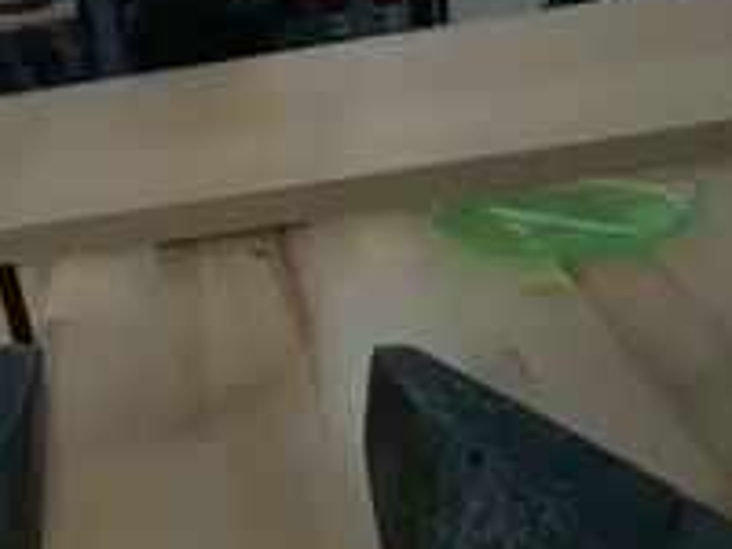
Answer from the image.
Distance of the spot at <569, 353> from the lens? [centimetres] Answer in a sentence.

The camera is 56.8 cm from the spot at <569, 353>.

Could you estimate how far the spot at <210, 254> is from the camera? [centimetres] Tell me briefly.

Maybe 72.8 cm.

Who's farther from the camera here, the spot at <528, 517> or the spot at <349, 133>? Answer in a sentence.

It would be the spot at <349, 133>.

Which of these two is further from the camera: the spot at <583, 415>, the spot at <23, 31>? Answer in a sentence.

The spot at <23, 31> is deeper.

